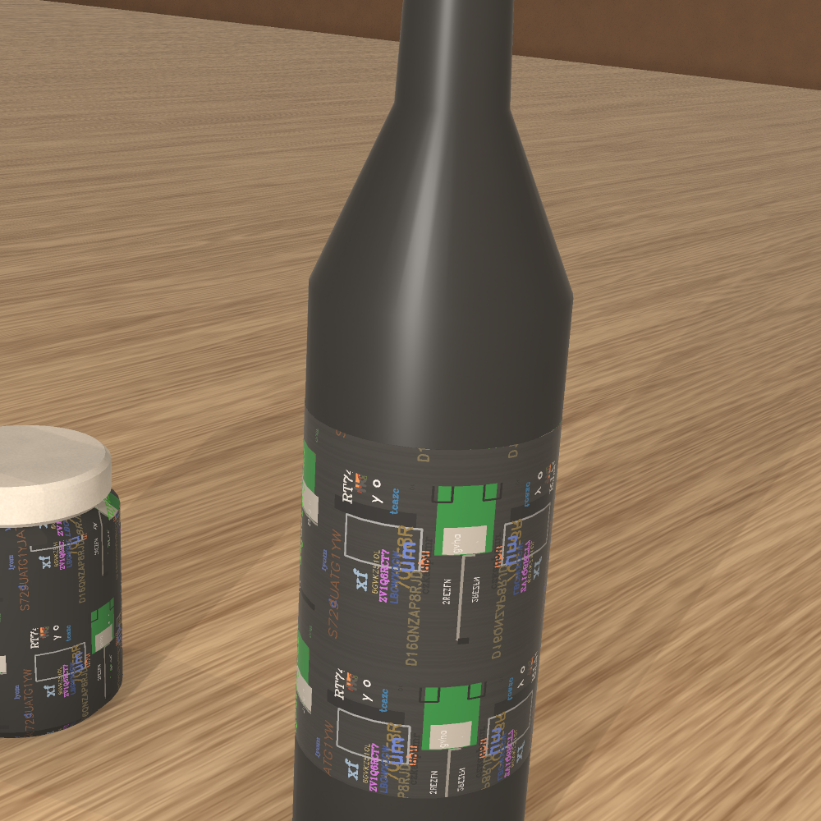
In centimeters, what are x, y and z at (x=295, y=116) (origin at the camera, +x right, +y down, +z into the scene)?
(-19.0, -48.4, 225.2)

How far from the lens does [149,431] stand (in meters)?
0.80

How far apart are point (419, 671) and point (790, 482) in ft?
1.46

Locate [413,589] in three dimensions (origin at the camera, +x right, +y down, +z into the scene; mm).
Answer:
(1, 50, 383)

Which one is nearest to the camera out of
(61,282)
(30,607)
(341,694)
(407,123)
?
(407,123)

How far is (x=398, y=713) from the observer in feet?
1.30

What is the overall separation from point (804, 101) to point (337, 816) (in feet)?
9.26

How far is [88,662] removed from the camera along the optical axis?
493 mm

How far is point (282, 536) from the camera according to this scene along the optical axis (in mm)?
672

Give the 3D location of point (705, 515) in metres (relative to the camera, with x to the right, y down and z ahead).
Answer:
(0.157, 0.056, 0.727)

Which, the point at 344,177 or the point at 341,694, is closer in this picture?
the point at 341,694

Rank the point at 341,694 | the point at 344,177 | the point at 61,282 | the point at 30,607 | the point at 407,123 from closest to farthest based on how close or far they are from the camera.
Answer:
1. the point at 407,123
2. the point at 341,694
3. the point at 30,607
4. the point at 61,282
5. the point at 344,177

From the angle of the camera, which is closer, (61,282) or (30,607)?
(30,607)

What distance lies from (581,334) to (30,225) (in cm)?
58.3

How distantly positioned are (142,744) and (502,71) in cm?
27.6

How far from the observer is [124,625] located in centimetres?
57.8

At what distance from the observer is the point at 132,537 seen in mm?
662

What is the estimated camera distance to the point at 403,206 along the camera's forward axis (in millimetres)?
362

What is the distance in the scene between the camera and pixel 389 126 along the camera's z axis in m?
0.37

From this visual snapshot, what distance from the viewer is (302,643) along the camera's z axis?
41.6cm

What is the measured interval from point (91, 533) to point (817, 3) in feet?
10.19

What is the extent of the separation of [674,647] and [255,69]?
259.6 cm

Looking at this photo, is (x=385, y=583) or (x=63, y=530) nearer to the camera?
(x=385, y=583)
